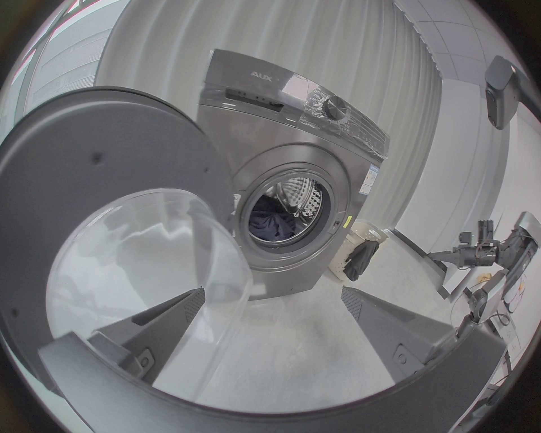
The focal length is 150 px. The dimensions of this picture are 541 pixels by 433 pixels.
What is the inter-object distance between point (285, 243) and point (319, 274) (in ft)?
0.95

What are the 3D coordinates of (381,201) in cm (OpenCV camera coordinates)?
(135.2, -16.9, 151.0)

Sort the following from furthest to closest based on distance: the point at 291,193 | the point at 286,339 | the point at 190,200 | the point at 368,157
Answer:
the point at 291,193 → the point at 286,339 → the point at 368,157 → the point at 190,200

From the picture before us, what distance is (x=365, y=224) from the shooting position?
3.437 ft

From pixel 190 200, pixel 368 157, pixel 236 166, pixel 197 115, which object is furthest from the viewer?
pixel 368 157

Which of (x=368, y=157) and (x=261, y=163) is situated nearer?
(x=261, y=163)

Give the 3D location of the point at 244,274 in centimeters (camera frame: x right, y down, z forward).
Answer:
(-4.4, 10.1, 24.3)

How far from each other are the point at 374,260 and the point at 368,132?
1306 mm

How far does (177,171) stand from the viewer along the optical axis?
0.13 meters

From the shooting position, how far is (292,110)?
0.27 m

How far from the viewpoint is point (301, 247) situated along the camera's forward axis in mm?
537

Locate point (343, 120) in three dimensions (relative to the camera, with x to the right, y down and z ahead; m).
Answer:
(0.188, -0.245, 0.310)

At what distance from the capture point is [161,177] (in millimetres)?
115

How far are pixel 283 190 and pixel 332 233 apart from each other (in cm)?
31.4

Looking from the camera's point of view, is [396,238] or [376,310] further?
[396,238]

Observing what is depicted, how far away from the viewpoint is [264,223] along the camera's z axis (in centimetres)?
62.8

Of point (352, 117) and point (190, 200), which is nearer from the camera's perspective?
point (190, 200)

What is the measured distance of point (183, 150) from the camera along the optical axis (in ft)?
0.42

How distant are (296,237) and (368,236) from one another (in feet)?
2.64

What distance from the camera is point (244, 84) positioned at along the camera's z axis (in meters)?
0.22

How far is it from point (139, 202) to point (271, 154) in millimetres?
285

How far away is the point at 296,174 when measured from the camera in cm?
36.6

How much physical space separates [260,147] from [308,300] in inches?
30.55
